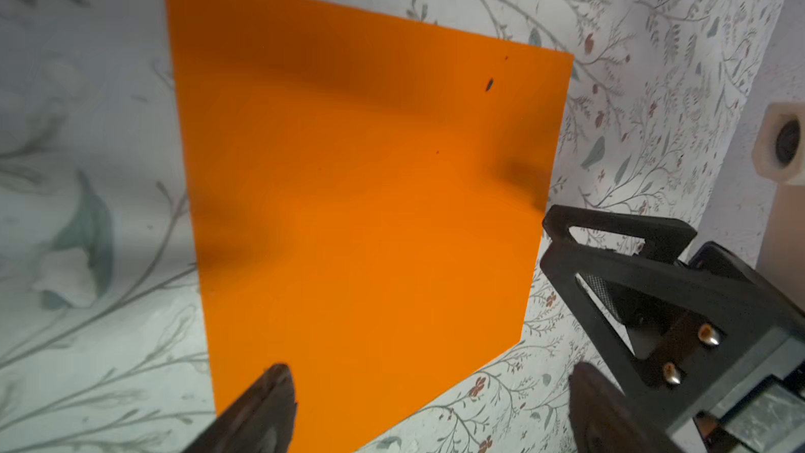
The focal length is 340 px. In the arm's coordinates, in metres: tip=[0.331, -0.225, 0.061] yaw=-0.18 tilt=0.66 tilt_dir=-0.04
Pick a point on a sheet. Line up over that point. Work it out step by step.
Sheet: at (365, 202)
Going straight down, the gripper lands at: (336, 271)
Gap right in the picture ≈ 0.015 m
Gap up in the picture ≈ 0.025 m
Picture right, in the arm's axes = (cos(yaw), sin(yaw)) = (cos(-0.18), sin(-0.18)) = (0.984, -0.179)
Picture up, in the arm's axes = (-sin(yaw), cos(yaw)) = (0.179, 0.984)
Move = gap right × picture right + gap up × picture up = 0.015 × (0.984, -0.179) + 0.025 × (0.179, 0.984) = (0.019, 0.022) m
Goal = tip + move = (0.331, -0.225) + (0.019, 0.022) = (0.350, -0.203) m
Length of the move = √(0.019² + 0.022²) = 0.029 m
Lined up already (within 0.02 m)? 0.029 ≥ 0.02, so no
